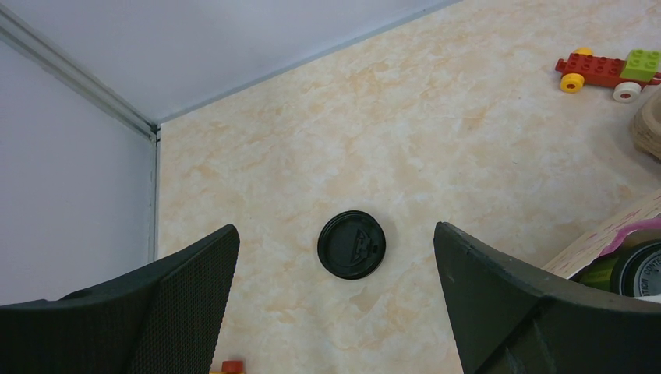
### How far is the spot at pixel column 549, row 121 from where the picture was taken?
roughly 18.7 inches

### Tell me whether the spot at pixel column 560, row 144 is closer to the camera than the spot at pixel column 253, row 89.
yes

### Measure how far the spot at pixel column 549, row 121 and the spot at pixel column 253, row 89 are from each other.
roughly 20.5 inches

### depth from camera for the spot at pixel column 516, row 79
roughly 20.4 inches

